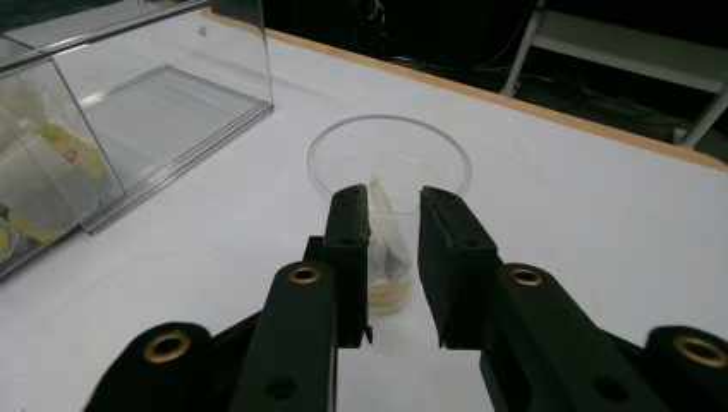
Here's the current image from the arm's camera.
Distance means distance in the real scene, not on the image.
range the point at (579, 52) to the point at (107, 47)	172.2 cm
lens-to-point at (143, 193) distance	26.2 cm
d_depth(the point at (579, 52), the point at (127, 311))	128.8 cm
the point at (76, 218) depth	23.1 cm
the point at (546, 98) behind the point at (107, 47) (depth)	156.0 cm
